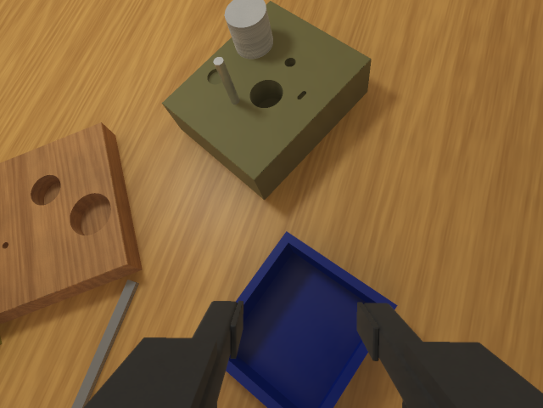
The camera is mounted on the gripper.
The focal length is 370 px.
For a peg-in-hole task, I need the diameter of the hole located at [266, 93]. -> About 3 centimetres
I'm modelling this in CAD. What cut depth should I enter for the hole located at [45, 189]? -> About 2 centimetres
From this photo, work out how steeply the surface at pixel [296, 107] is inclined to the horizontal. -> About 0°
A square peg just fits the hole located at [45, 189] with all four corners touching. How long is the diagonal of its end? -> About 3 centimetres
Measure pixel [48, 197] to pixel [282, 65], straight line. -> About 27 centimetres
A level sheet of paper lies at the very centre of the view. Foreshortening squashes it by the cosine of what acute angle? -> About 22°
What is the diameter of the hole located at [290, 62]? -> About 1 centimetre
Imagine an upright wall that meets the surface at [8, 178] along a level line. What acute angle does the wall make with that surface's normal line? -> About 0°
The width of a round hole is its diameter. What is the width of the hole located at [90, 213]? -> About 4 centimetres
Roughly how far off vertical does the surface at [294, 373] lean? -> About 90°
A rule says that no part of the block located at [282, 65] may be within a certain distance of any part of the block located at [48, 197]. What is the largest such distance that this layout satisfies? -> About 7 centimetres
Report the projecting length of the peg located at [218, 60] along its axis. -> About 5 centimetres
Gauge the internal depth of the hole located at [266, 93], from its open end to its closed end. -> About 3 centimetres
